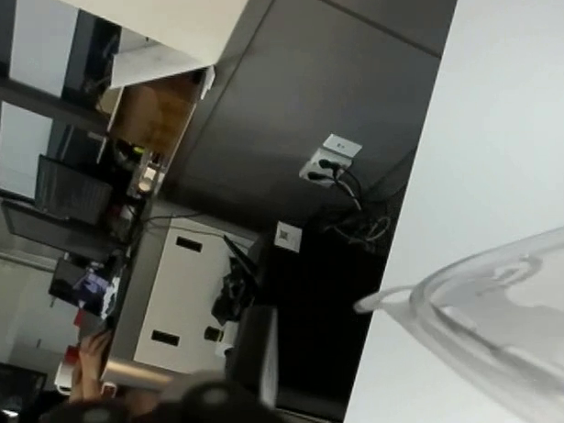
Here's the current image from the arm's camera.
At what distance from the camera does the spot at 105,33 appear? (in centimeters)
Estimated at 254.1 centimeters.
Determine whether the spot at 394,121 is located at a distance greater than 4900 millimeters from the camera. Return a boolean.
false
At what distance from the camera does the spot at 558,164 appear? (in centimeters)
Looks like 43.1 centimeters.
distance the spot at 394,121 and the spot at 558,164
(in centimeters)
156.6 centimeters
